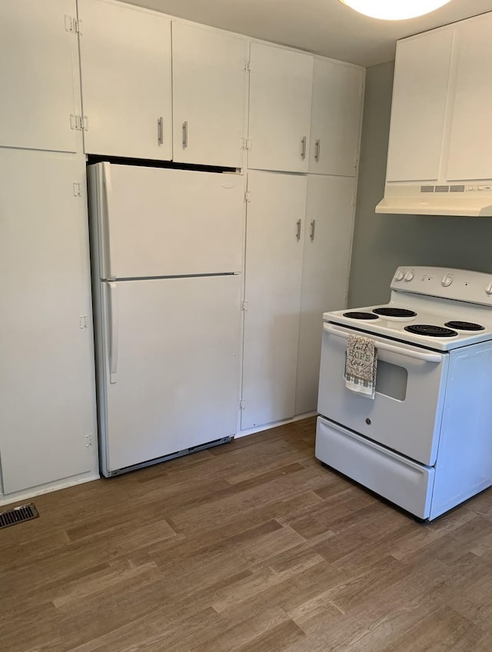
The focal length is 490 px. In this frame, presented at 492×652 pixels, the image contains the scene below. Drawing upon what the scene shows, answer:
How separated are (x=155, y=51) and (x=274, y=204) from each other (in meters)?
1.06

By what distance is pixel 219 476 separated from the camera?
110 inches

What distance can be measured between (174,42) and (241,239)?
107 centimetres

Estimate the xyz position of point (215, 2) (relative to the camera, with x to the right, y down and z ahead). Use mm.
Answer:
(-144, -1530, 2334)

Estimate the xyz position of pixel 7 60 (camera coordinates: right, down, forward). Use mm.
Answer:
(-1015, -1130, 2098)

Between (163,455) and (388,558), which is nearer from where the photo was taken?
(388,558)

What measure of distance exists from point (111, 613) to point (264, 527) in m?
0.79

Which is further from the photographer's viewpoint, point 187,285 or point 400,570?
point 187,285

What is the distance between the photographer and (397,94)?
2760mm

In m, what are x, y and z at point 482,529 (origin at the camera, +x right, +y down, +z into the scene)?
(1.14, 0.98, 2.37)

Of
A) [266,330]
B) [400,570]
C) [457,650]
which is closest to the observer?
[457,650]

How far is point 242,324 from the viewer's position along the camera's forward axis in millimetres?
3072

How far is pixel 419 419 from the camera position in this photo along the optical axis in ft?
7.55

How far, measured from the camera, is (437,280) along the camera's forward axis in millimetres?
2809

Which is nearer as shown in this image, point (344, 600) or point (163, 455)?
point (344, 600)

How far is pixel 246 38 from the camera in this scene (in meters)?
2.74

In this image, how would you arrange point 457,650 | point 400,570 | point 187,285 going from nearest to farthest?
point 457,650 < point 400,570 < point 187,285

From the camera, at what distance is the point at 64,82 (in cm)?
224

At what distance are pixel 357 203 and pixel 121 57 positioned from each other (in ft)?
5.96

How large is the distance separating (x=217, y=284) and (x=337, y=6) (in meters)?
1.49

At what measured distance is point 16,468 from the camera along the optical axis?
2471 millimetres

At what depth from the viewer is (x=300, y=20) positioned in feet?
8.27

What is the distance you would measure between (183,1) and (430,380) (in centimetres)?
211
